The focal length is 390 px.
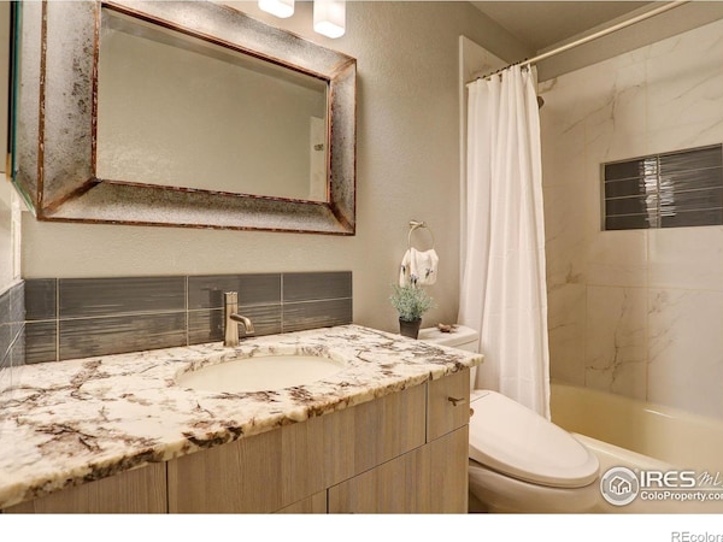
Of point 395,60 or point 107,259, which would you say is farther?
point 395,60

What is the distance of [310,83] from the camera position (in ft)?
4.51

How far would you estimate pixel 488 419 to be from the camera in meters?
1.36

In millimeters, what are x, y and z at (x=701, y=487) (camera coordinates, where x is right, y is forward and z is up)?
(1101, 1248, -699)

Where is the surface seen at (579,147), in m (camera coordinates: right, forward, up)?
(1.30, 2.30, 0.74)

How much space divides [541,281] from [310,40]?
1.34 meters

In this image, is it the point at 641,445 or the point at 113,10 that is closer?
the point at 113,10

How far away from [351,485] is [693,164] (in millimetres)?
2222

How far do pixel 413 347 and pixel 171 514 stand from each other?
2.32ft

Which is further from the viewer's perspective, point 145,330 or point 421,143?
point 421,143

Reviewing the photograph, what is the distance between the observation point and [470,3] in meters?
2.00

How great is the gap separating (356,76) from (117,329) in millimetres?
1180

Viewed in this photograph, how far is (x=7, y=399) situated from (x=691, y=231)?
8.47ft

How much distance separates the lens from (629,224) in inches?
83.7

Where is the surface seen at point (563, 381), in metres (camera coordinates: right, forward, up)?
(1.26, 2.40, -0.68)

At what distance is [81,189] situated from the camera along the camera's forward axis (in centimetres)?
95

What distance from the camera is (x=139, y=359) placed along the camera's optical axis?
3.12ft

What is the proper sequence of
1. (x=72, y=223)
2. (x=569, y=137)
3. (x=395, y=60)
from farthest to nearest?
(x=569, y=137)
(x=395, y=60)
(x=72, y=223)

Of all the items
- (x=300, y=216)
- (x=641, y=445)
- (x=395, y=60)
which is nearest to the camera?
(x=300, y=216)

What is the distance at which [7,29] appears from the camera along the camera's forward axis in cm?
57

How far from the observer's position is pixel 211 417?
62cm

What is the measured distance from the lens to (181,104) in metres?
1.11

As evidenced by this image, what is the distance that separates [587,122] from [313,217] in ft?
6.11
